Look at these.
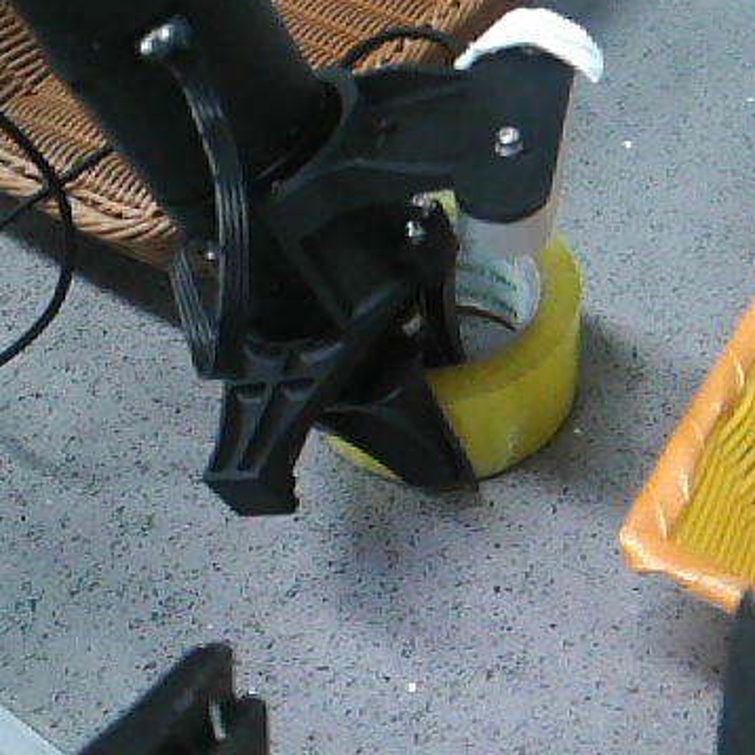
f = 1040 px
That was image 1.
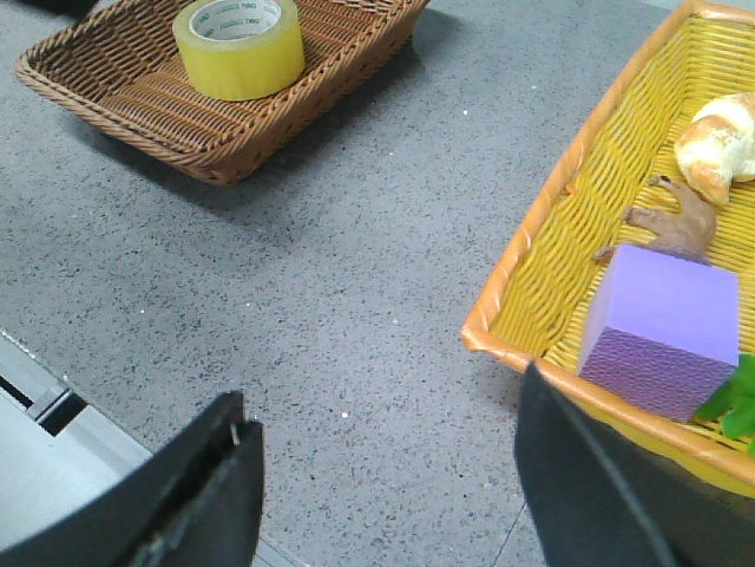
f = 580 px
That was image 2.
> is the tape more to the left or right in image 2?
left
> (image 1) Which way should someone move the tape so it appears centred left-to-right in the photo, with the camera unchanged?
left
